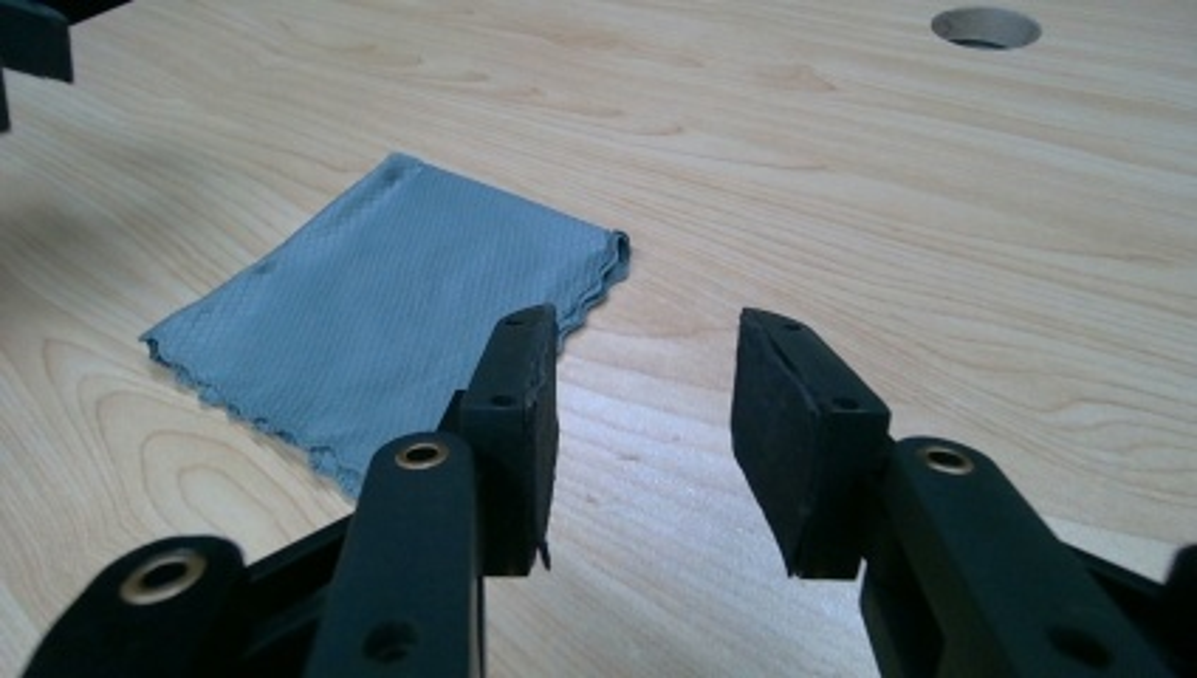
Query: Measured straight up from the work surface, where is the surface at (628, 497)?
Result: ~0.000 m
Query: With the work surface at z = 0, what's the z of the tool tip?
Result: ~0.061 m
